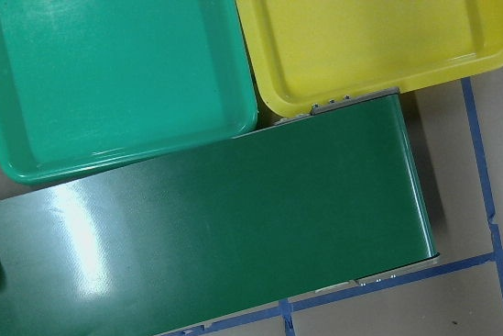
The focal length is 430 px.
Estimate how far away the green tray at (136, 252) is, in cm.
37.3
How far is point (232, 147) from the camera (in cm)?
36.8
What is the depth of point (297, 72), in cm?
43.3
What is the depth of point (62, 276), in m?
0.370
